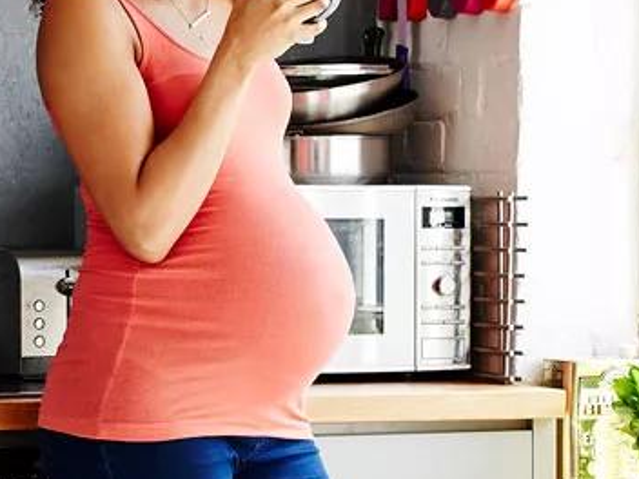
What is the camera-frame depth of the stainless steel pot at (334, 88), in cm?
350.4
